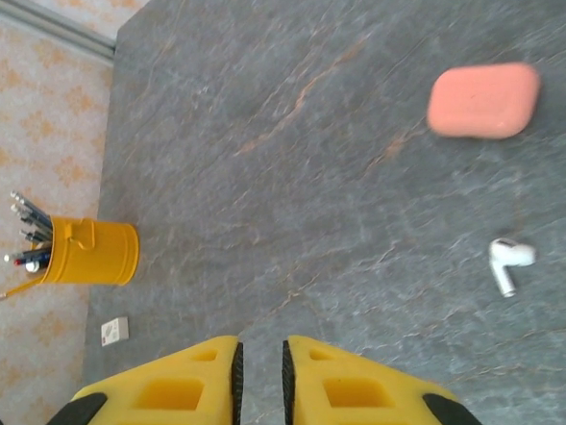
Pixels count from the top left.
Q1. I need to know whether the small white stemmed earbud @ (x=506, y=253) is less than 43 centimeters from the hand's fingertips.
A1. Yes.

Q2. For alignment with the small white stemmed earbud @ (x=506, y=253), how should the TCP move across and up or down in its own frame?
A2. Right: 14.0 centimeters, then down: 4.3 centimeters.

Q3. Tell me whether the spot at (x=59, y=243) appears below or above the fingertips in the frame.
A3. Above.

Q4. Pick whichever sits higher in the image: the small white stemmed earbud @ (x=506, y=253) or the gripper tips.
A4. The small white stemmed earbud @ (x=506, y=253).

